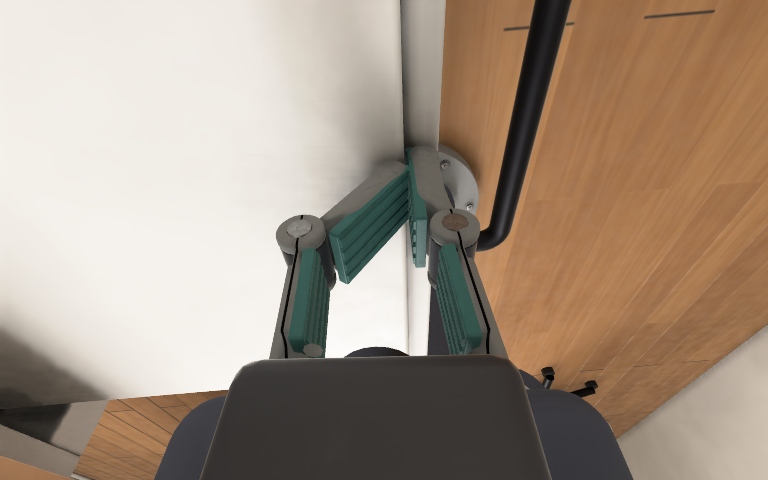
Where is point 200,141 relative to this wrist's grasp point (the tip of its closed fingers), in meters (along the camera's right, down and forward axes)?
(-0.067, -0.017, -0.014)

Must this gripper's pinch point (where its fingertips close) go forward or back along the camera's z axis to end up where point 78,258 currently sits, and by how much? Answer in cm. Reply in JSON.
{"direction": "forward", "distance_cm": 2.1}

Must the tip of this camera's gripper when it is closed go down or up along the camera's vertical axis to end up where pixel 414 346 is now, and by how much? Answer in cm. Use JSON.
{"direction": "down", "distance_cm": 9.6}

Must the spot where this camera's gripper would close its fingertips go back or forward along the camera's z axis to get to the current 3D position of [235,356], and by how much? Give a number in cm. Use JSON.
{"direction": "forward", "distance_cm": 9.0}

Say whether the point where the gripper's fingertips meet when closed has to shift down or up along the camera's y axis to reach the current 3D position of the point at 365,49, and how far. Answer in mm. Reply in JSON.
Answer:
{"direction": "up", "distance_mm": 40}

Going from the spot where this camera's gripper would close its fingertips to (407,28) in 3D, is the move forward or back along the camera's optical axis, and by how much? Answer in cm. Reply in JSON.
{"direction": "back", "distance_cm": 2.7}

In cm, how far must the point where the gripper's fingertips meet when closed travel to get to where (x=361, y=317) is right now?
9.4

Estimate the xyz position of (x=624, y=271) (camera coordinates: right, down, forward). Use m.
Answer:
(0.874, 0.114, 1.241)

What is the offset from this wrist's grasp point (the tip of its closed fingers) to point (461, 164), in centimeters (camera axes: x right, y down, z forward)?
(18.7, -16.6, 69.8)

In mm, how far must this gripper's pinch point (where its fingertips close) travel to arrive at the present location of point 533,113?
87

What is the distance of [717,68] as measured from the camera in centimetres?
75.5

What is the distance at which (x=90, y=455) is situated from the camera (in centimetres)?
227.8

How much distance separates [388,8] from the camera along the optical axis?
9.7 cm

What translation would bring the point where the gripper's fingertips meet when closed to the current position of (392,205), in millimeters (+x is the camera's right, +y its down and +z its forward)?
(1, 6, -12)

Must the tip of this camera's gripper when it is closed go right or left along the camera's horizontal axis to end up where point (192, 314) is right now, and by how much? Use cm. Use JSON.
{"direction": "left", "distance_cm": 10.9}

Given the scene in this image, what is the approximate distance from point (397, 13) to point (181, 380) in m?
0.266

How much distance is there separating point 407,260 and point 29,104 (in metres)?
0.157

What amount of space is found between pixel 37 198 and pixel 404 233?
147 millimetres

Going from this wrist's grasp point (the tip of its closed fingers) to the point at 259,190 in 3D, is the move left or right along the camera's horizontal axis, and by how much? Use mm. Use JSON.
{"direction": "left", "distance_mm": 52}

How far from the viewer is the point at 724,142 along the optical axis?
888 millimetres
